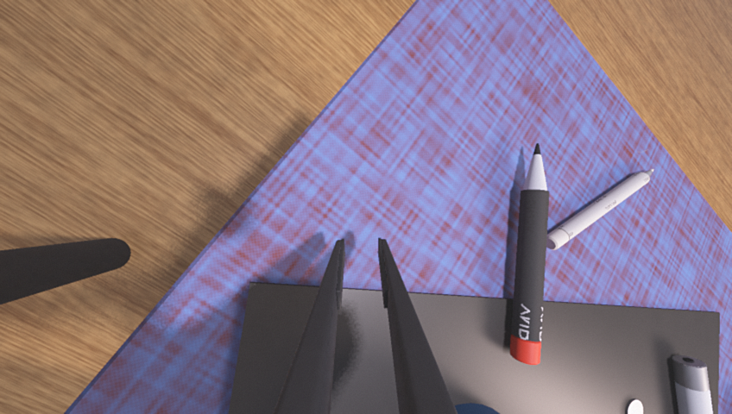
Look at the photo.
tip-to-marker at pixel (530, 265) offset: Right 106 mm, then down 37 mm, then forward 30 mm
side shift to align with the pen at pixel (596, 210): Right 174 mm
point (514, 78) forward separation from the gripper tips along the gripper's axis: 109 mm
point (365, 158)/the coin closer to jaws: Point (365, 158)
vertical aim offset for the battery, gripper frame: Down 154 mm
